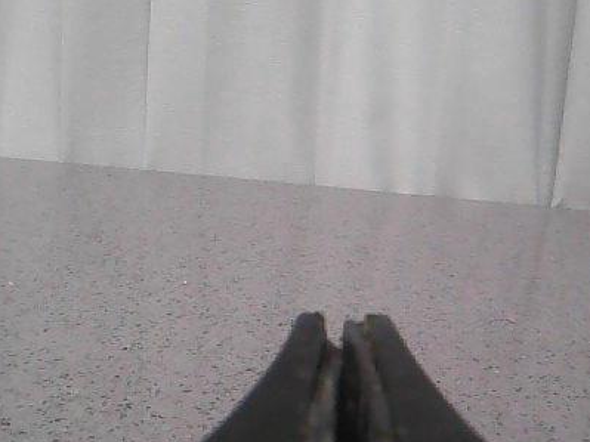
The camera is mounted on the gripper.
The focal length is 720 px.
Input: Quick check: how far is the surface at (340, 96) from the surface at (559, 314)?
Output: 37.1 centimeters
Input: hey which is further back, the surface at (18, 383) or the surface at (275, 306)
Output: the surface at (275, 306)
Input: Quick one: the surface at (543, 116) nearer the lens than the surface at (559, 314)? Write 1 for yes and 0 for no.
Output: 0
